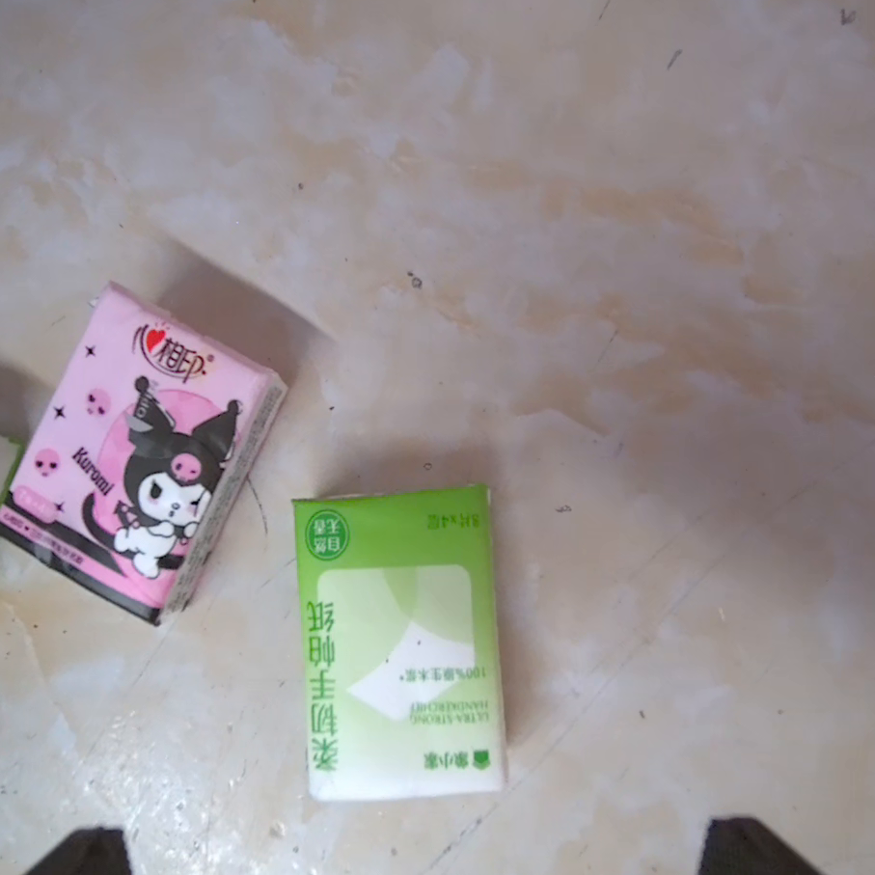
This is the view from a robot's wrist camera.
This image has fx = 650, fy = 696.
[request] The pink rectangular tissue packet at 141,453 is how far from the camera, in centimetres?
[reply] 17.3
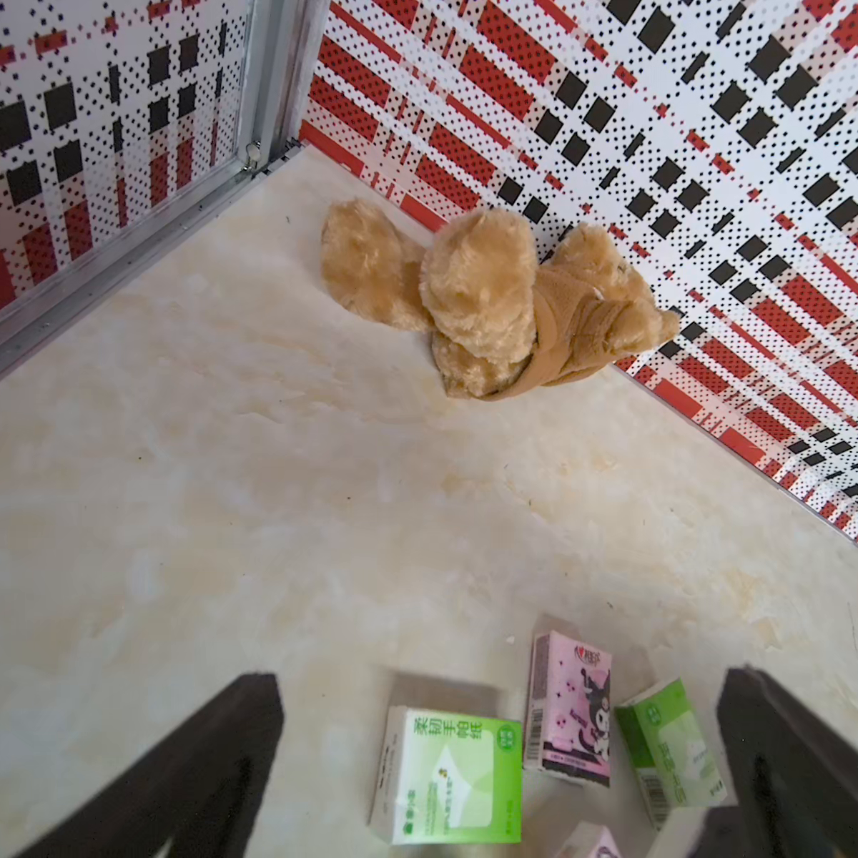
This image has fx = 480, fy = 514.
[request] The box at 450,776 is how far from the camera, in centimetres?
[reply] 24.8
